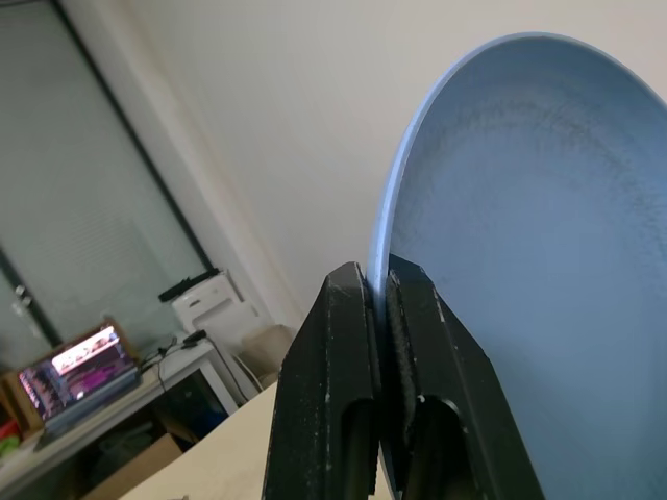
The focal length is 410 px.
Q1. How far is the surface at [469, 251] away from the surface at [509, 131]? Report lengths in cm. Round it.
A1. 5

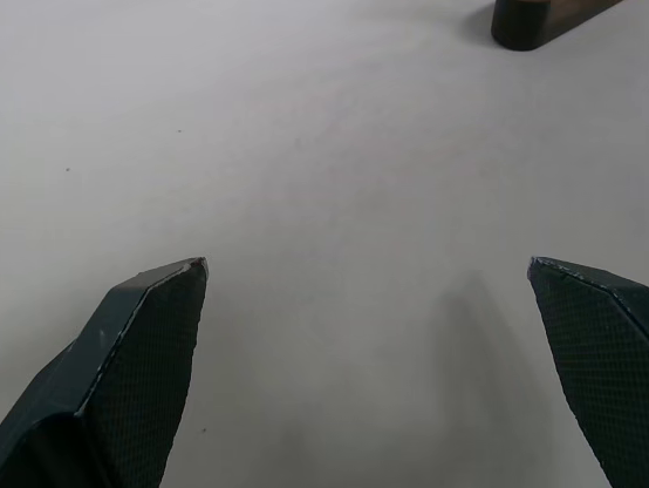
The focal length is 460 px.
Q2. How far is the surface at [486, 357] away from the surface at [482, 177]? Report lengths in cm. Round it.
A2. 6

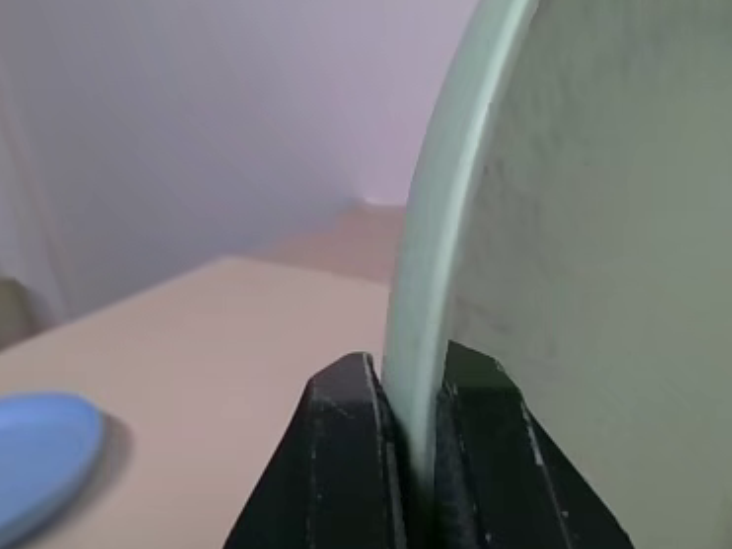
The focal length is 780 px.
Q3. How far is the surface at [604, 291] away from the surface at [468, 40]? Report lengths in cm. Round it.
A3. 6

